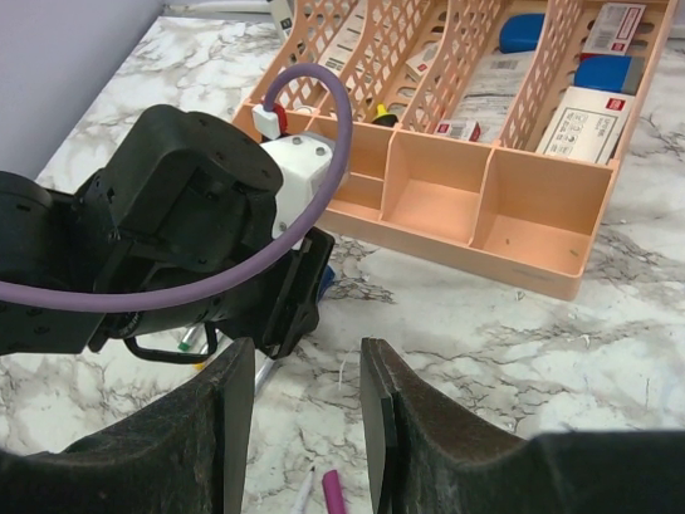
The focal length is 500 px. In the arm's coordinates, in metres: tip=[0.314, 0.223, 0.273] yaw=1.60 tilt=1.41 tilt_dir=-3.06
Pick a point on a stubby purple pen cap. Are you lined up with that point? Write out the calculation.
Stubby purple pen cap: at (332, 488)
Where the gripper would land if it went straight down: (425, 476)
Offset right in the picture ≈ -0.069 m
Offset up in the picture ≈ -0.005 m
Picture right, in the arm's axes = (cos(yaw), sin(yaw)) = (cos(1.60), sin(1.60)) = (-0.029, 1.000)
Picture up, in the arm's axes = (-sin(yaw), cos(yaw)) = (-1.000, -0.029)
Move = offset right · picture right + offset up · picture up = -0.069 · (-0.029, 1.000) + (-0.005) · (-1.000, -0.029) = (0.007, -0.069) m
Goal = tip + move = (0.314, 0.223) + (0.007, -0.069) = (0.321, 0.154) m
Length of the move = √(0.007² + (-0.069)²) = 0.069 m
Lined up (within 0.02 m)? 0.069 ≥ 0.02, so no
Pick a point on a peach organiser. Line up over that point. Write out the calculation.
Peach organiser: at (508, 214)
Where the gripper would land if it went straight down: (425, 476)
Offset right in the picture ≈ 0.095 m
Offset up in the picture ≈ 0.205 m
Picture right, in the arm's axes = (cos(yaw), sin(yaw)) = (cos(1.60), sin(1.60)) = (-0.029, 1.000)
Picture up, in the arm's axes = (-sin(yaw), cos(yaw)) = (-1.000, -0.029)
Move = offset right · picture right + offset up · picture up = 0.095 · (-0.029, 1.000) + 0.205 · (-1.000, -0.029) = (-0.208, 0.089) m
Goal = tip + move = (0.314, 0.223) + (-0.208, 0.089) = (0.106, 0.312) m
Length of the move = √((-0.208)² + 0.089²) = 0.226 m
Lined up to begin with (within 0.02 m)? 0.226 ≥ 0.02, so no
